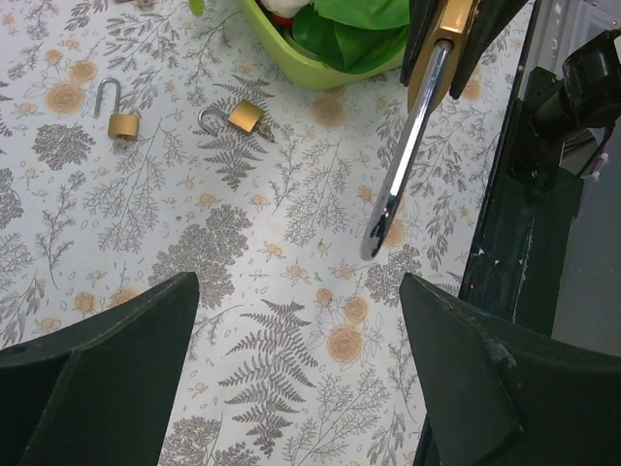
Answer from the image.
the green bowl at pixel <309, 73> sideways correction (centimeters)	0.6 to the right
the brass padlock at pixel <246, 116> sideways correction (centimeters)	6.8 to the left
the small padlock at pixel <123, 125> sideways correction (centimeters)	20.3 to the left
